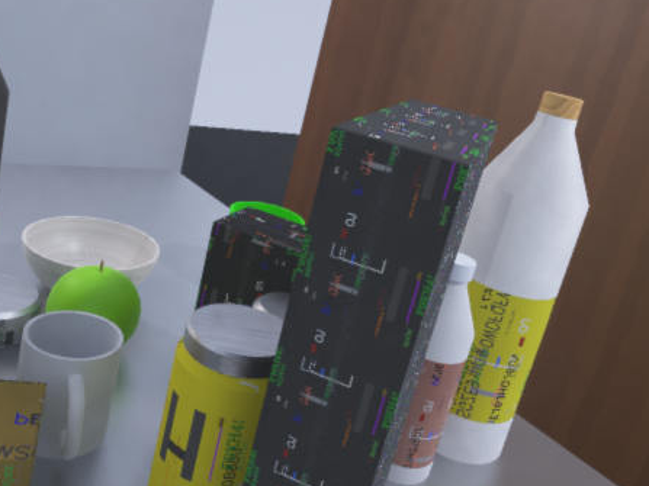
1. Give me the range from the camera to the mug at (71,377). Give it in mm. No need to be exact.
Approx. 461 millimeters
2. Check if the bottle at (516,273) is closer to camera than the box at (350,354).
No
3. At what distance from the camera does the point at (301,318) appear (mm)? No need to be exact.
Approx. 326 millimeters
